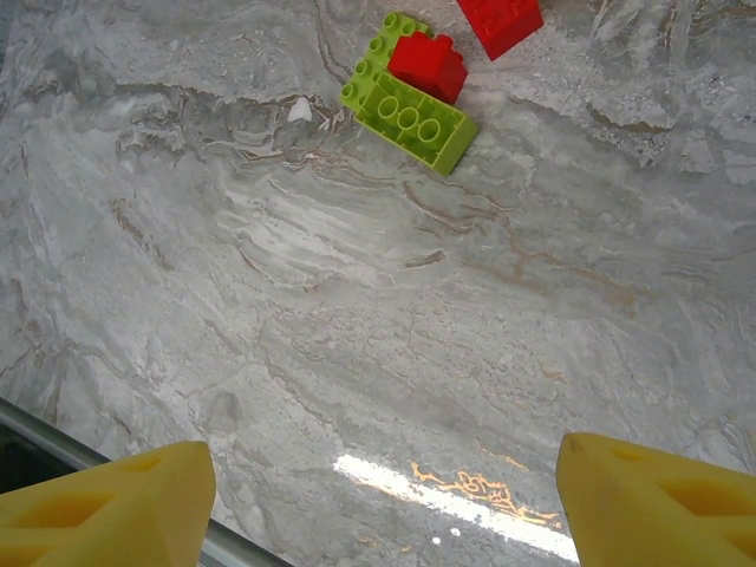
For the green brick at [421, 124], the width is 31mm.
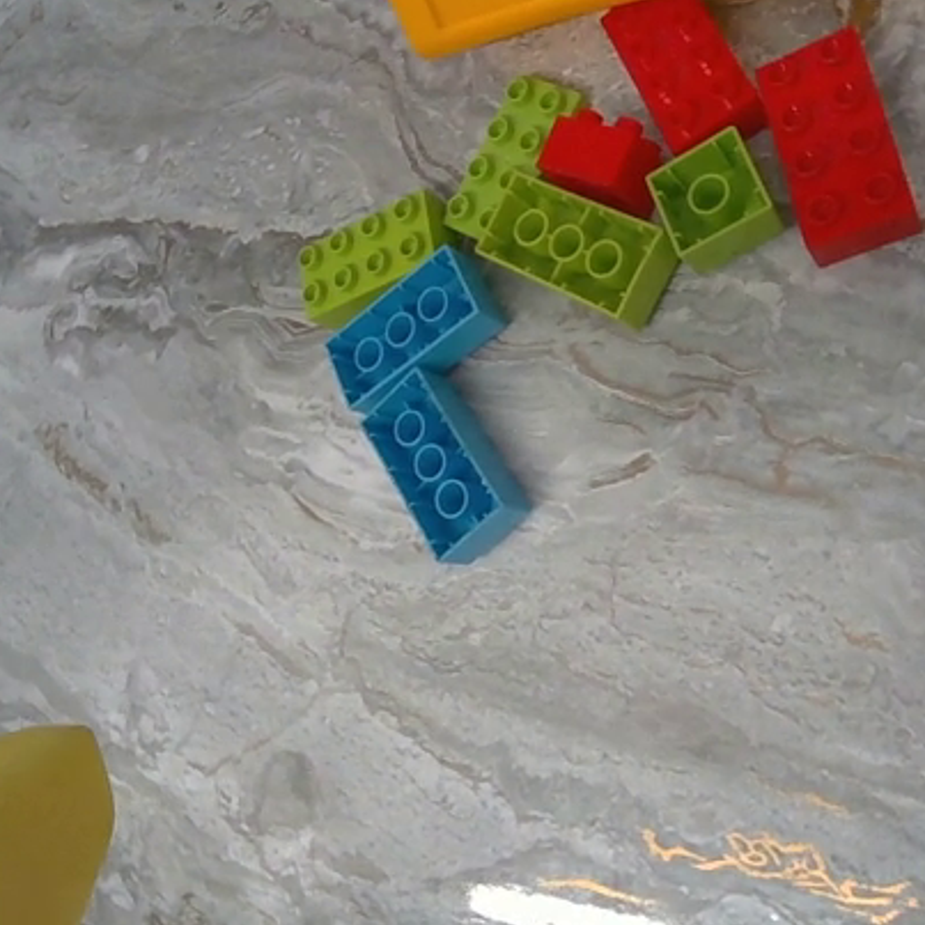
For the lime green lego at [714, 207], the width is 32mm.
